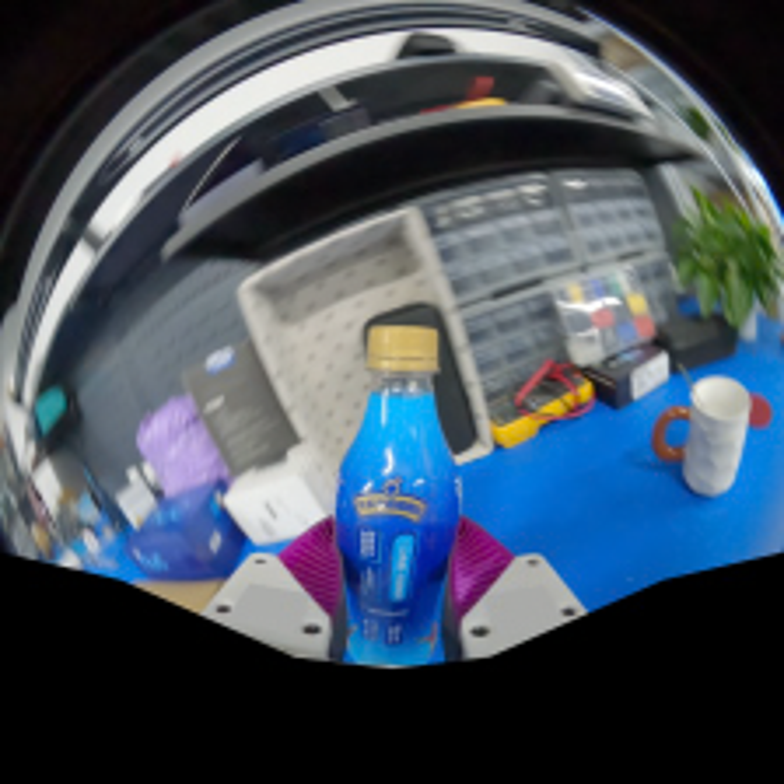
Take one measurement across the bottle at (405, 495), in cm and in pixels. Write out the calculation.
True size ≈ 4.5 cm
Opposite edges: (337, 495), (460, 495)
Apparent size = 460 − 337 = 123 px
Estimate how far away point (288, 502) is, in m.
0.379
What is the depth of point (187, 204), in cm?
32.0
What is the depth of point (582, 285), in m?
0.394
